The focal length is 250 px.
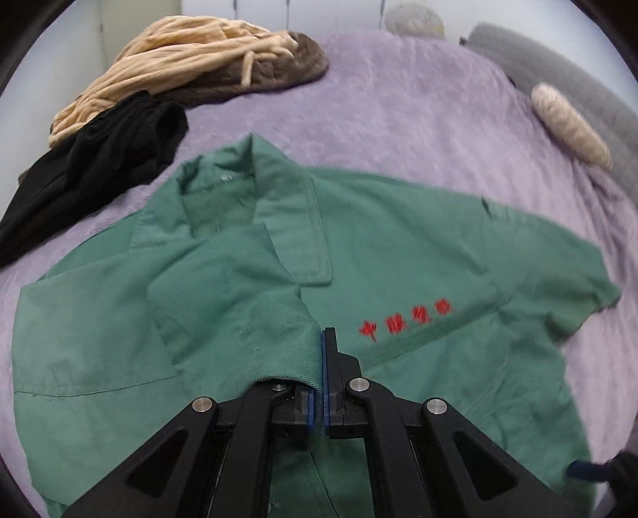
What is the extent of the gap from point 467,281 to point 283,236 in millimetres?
155

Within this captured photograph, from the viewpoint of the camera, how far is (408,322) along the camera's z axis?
0.517 ft

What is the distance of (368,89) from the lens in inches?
17.67

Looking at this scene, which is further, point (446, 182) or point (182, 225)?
point (446, 182)

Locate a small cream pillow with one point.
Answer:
(570, 124)

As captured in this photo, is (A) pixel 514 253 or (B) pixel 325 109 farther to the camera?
(B) pixel 325 109

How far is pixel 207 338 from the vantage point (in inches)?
5.15

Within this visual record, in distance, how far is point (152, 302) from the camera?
0.136 metres

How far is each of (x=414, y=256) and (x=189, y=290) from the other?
0.539ft

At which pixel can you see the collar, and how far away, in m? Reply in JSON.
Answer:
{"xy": [279, 215], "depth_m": 0.204}

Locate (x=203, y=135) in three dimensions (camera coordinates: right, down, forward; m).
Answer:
(-0.171, -0.198, 0.288)

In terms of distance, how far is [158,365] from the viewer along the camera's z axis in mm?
124

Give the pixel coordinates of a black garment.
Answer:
(92, 167)

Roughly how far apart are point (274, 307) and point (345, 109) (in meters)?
0.396

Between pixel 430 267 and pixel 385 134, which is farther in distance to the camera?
pixel 385 134

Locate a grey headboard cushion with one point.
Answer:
(558,80)

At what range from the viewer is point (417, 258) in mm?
184

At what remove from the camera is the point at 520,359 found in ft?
0.476

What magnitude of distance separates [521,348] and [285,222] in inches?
9.10

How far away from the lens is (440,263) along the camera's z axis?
184 mm

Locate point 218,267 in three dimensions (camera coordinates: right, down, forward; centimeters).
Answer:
(-6.6, -0.3, 15.0)
